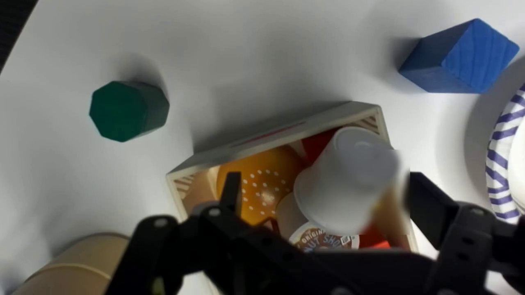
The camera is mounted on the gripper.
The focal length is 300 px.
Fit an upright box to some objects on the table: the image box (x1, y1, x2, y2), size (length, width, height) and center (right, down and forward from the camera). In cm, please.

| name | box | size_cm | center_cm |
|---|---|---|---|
| blue wooden block | [399, 19, 519, 93] | [3.3, 3.2, 6.0] | [11.5, -5.4, 19.0] |
| green octagonal block | [89, 81, 169, 142] | [3.6, 3.5, 4.7] | [-8.7, -2.7, 20.8] |

